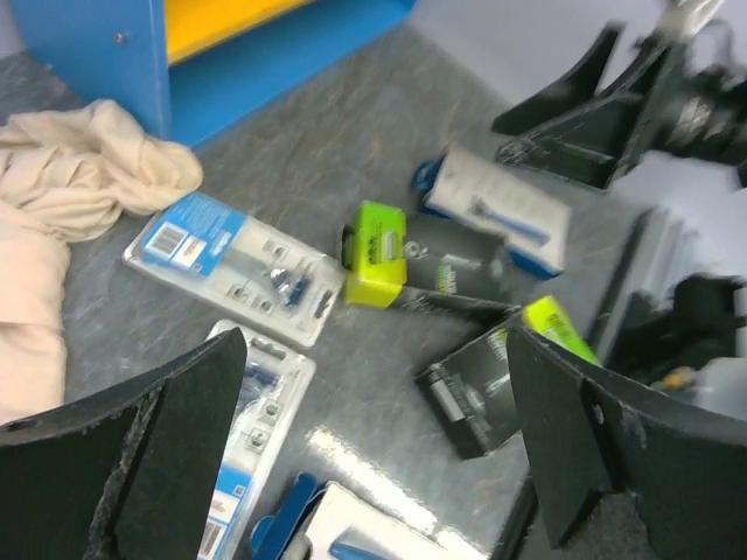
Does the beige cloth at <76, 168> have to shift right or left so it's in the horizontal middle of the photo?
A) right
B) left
A
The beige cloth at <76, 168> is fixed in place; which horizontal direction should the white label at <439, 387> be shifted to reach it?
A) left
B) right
A
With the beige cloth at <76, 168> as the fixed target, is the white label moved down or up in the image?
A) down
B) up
B
